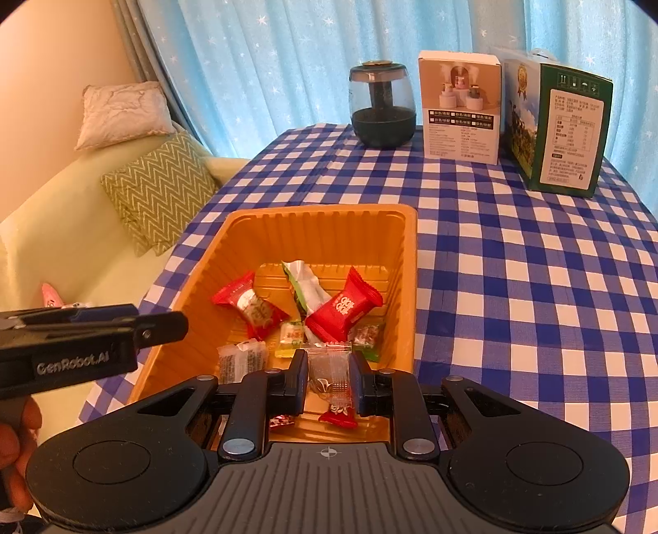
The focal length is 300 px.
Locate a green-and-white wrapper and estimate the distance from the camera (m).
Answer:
(304, 288), 0.301 m

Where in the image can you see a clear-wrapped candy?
[330, 376]

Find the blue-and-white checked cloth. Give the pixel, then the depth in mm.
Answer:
(514, 288), 282 mm

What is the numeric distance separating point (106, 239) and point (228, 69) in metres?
0.83

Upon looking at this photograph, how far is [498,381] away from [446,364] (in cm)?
5.0

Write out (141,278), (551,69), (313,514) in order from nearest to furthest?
(313,514)
(551,69)
(141,278)

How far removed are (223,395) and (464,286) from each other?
27.5 centimetres

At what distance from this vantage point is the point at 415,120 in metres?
0.51

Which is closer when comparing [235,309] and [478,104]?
[235,309]

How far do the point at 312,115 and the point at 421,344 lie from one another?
907 mm

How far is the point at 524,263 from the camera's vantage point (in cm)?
29.8

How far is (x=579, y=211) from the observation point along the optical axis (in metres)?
0.33

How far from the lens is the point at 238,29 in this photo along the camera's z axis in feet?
2.44

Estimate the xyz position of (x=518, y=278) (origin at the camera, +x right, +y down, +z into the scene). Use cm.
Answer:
(20.6, -0.7, 28.8)

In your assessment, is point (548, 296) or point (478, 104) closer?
point (548, 296)

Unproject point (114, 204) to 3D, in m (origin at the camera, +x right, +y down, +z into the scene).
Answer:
(-0.845, -0.319, 0.979)

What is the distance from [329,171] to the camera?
505 mm

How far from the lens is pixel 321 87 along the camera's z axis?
0.81 meters

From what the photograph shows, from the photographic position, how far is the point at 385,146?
0.53 m

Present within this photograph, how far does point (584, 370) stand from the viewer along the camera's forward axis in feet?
0.67
